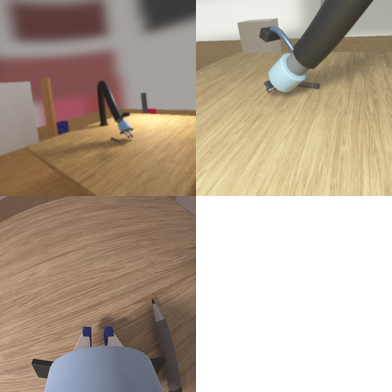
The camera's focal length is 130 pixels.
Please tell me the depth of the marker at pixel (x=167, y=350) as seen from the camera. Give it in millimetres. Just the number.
124

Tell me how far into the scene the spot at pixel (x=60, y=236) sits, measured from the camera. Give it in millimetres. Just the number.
228

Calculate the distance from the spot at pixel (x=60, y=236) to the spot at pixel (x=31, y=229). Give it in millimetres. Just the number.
94

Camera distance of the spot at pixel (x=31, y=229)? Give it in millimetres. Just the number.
246

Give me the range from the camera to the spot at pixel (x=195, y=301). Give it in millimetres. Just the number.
168

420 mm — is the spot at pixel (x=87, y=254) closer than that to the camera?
Yes

